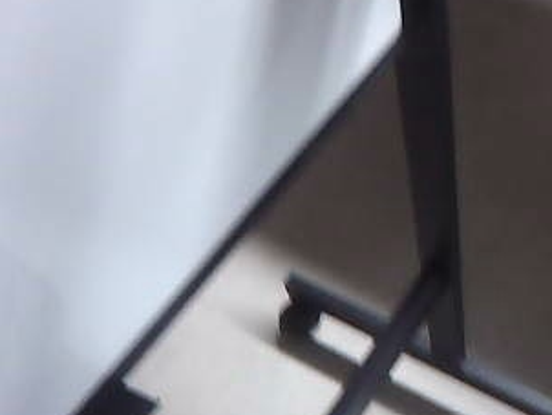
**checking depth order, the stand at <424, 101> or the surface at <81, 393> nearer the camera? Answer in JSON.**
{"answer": "surface at <81, 393>"}

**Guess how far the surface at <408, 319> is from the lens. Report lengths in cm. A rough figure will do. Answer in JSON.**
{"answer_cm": 85}

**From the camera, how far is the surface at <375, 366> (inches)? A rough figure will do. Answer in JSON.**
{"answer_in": 33}

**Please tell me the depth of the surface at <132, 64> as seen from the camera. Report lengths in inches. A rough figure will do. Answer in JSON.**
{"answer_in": 15}

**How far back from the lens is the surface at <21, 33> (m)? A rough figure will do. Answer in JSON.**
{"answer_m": 0.34}

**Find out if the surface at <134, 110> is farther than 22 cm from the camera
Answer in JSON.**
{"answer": true}

